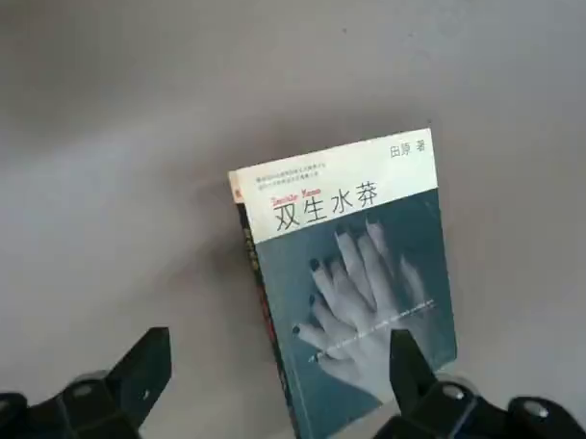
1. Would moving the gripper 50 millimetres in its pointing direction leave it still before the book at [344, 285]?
yep
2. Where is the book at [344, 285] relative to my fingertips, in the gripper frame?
right: 39 millimetres, down: 20 millimetres, forward: 128 millimetres
